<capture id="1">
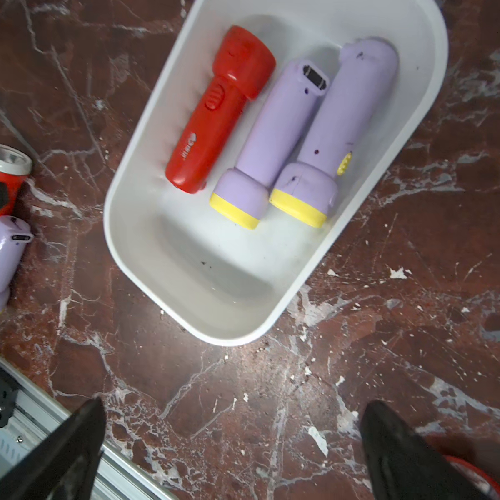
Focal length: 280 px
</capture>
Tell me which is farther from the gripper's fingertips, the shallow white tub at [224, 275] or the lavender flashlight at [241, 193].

shallow white tub

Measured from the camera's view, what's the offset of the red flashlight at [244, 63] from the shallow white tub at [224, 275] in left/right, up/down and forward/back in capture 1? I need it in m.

right 0.016, up 0.150, back 0.066

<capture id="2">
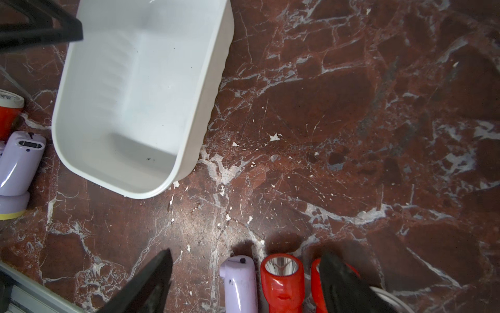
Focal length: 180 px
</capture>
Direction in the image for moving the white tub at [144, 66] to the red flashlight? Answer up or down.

down

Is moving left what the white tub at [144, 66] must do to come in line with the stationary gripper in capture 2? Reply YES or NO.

NO

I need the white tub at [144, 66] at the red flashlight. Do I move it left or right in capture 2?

right

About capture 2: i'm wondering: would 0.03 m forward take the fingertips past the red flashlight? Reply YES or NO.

NO

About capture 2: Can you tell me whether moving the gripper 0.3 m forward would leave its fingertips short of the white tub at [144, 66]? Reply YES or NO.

NO

